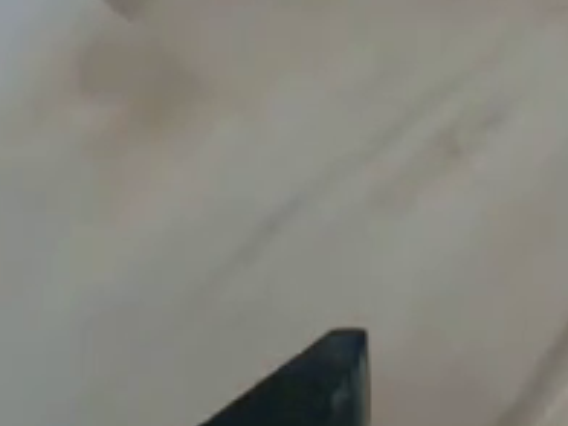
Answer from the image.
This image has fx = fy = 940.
**What's the depth to the spot at pixel (x=239, y=297)?**
7.1in

**what depth is the spot at pixel (x=476, y=79) at**
7.2in

**What's the camera's distance to the spot at pixel (x=282, y=401)?**
3.4in

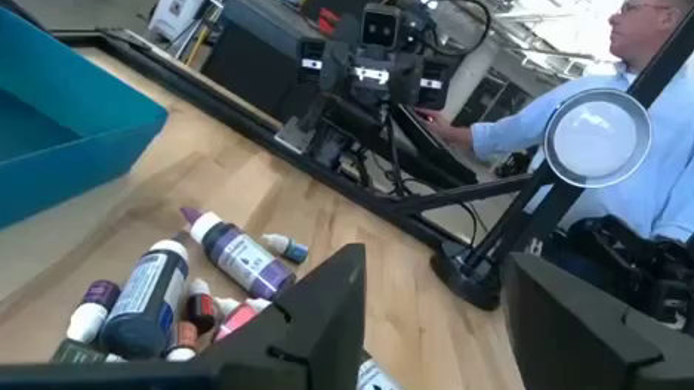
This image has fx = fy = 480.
**What's the depth to the spot at pixel (x=153, y=296)?**
11.4in

**what depth is the spot at pixel (x=592, y=146) at**
23.3in

**What's the camera's distance to the spot at pixel (x=99, y=185)?**
15.6in

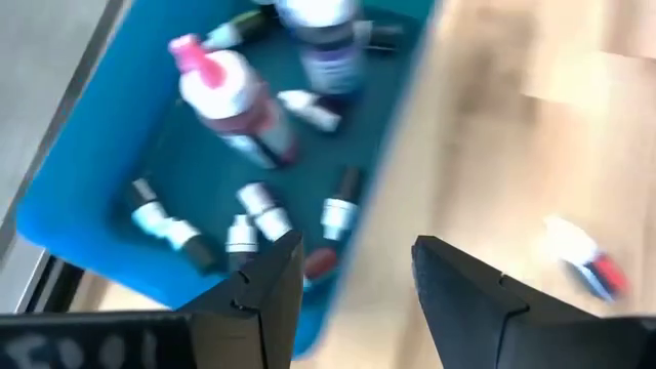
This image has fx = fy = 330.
**What's the depth to the spot at pixel (x=640, y=196)?**
8.0in

**what depth is the spot at pixel (x=214, y=235) at**
9.1in

**What's the camera's distance to the spot at pixel (x=607, y=145)?**
8.4in

